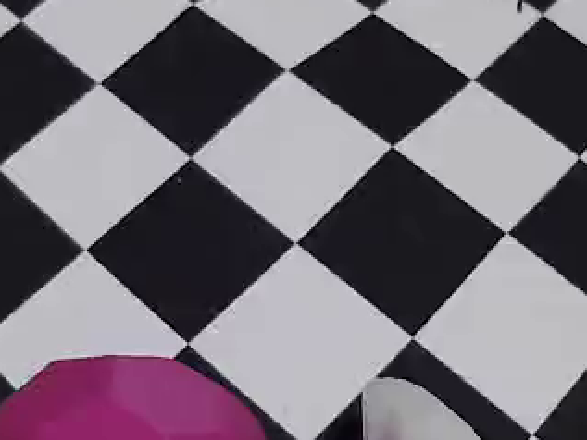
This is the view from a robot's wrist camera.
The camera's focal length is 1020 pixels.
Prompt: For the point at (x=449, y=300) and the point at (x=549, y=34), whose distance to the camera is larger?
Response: It would be the point at (x=549, y=34).

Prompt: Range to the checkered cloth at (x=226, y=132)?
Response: The checkered cloth at (x=226, y=132) sits about 14.5 centimeters away.

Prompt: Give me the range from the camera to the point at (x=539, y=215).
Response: Looks like 13.9 centimeters.

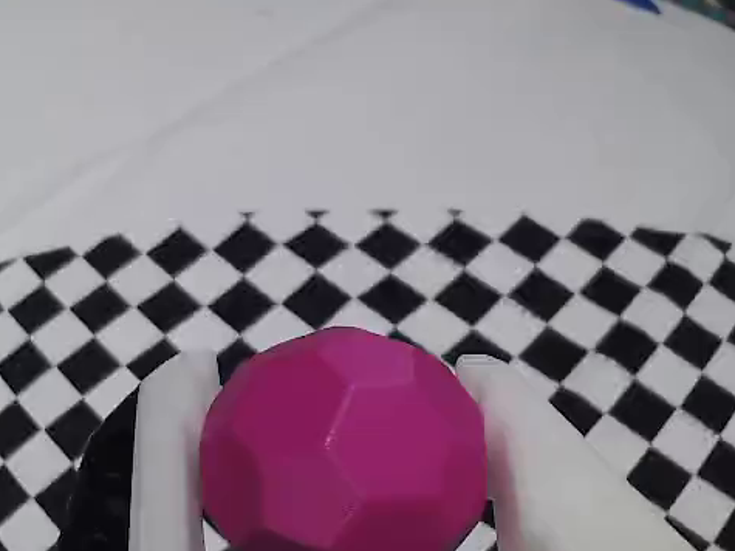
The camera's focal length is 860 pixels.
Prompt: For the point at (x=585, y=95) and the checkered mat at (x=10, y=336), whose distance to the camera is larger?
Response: It would be the point at (x=585, y=95).

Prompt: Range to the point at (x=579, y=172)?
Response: The point at (x=579, y=172) sits about 36.4 centimeters away.

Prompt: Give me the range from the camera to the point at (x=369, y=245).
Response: Looks like 33.7 centimeters.

